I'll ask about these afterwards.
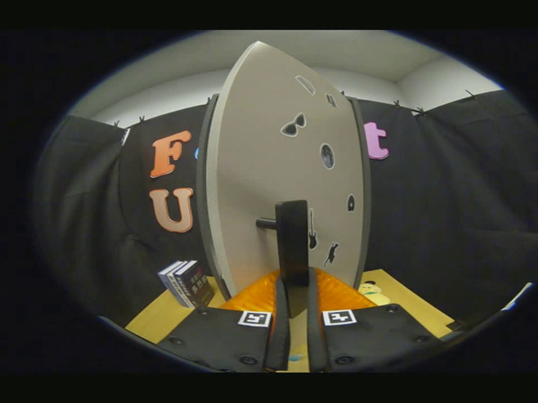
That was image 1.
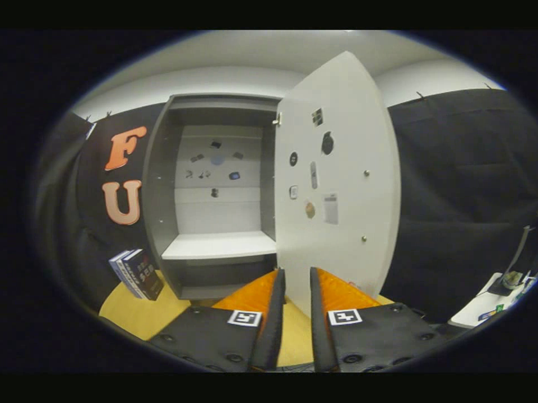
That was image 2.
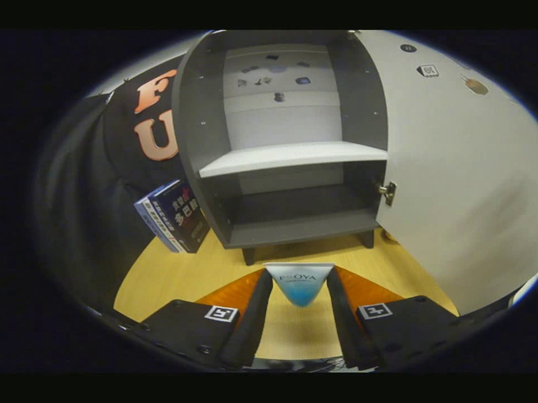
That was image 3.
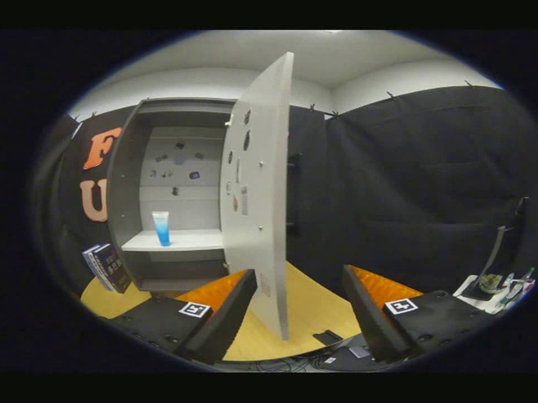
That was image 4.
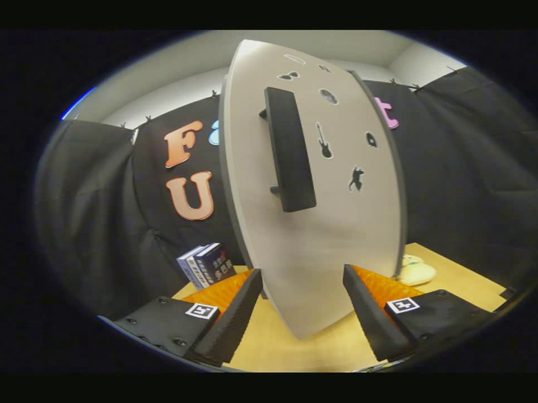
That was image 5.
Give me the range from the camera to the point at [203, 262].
Along the camera's viewing axis, the point at [203, 262] is 563 mm out.
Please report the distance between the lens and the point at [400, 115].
The point at [400, 115] sits 753 mm from the camera.
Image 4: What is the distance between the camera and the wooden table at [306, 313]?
The wooden table at [306, 313] sits 534 mm from the camera.
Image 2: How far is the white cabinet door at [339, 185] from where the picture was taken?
The distance from the camera to the white cabinet door at [339, 185] is 265 mm.
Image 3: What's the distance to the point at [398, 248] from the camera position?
The distance between the camera and the point at [398, 248] comes out to 407 mm.
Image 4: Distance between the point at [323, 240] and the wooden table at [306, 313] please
The point at [323, 240] and the wooden table at [306, 313] sit about 746 mm from each other.
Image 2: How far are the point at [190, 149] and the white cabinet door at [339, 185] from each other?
The real-world distance between the point at [190, 149] and the white cabinet door at [339, 185] is approximately 699 mm.
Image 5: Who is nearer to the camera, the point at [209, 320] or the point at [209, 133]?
Checking the point at [209, 320] against the point at [209, 133], the one with less depth is the point at [209, 320].
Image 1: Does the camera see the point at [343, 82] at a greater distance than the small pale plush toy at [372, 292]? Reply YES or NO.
YES
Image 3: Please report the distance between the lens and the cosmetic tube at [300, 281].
Seen from the camera, the cosmetic tube at [300, 281] lies at a depth of 130 mm.
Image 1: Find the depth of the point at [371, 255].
The z-distance from the camera to the point at [371, 255] is 895 mm.
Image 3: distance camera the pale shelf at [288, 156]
The range from the camera to the pale shelf at [288, 156] is 352 mm.
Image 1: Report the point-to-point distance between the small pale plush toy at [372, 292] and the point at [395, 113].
Measured point to point, the small pale plush toy at [372, 292] and the point at [395, 113] are 1183 mm apart.
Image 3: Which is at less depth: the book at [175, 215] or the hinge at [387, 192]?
Looking at the book at [175, 215] and the hinge at [387, 192], the camera sits closer to the hinge.
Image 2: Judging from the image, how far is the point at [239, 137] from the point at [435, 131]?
The vector from the point at [239, 137] to the point at [435, 131] has a length of 1047 mm.
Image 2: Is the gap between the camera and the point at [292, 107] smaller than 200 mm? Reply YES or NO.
NO
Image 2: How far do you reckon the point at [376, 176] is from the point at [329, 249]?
The distance separating the point at [376, 176] and the point at [329, 249] is roughly 162 mm.
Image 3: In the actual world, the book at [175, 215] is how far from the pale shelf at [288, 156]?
The distance of the book at [175, 215] from the pale shelf at [288, 156] is about 390 mm.
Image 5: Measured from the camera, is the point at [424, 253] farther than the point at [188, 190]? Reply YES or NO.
NO
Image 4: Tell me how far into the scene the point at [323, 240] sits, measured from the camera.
The distance between the lens and the point at [323, 240] is 1218 mm.
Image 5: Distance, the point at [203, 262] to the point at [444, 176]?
Taking depth into account, the point at [203, 262] and the point at [444, 176] are 1318 mm apart.
